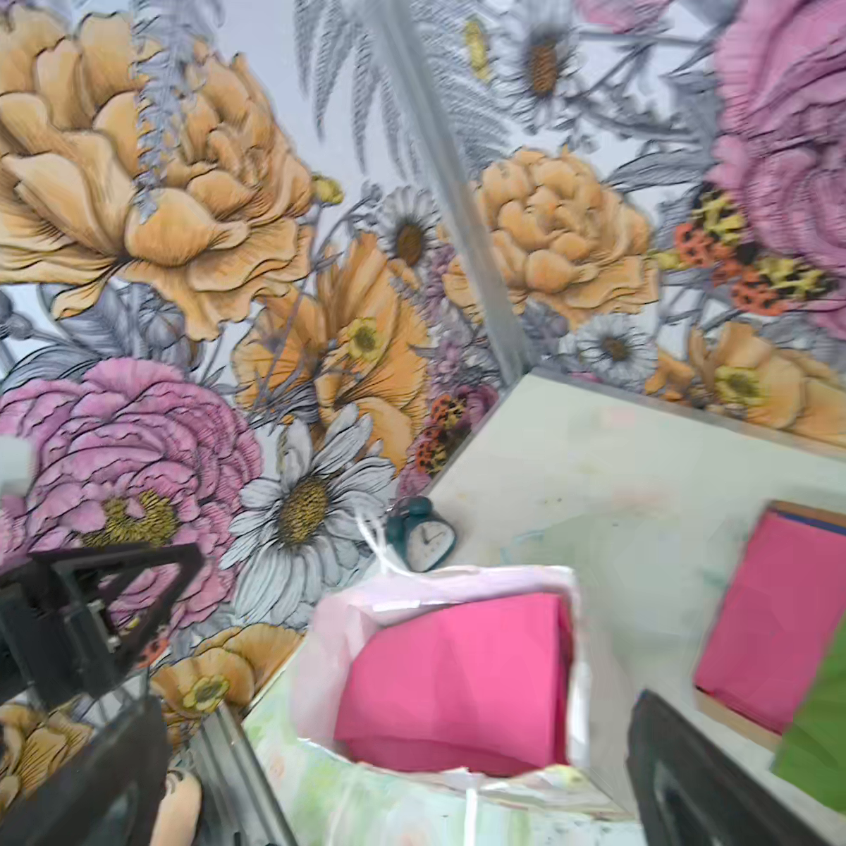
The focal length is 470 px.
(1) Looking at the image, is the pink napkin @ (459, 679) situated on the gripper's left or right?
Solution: right
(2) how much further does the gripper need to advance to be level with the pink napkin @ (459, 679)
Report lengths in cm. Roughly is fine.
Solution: 17
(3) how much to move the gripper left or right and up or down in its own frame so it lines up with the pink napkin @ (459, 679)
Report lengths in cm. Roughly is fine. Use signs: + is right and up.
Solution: 4, -21
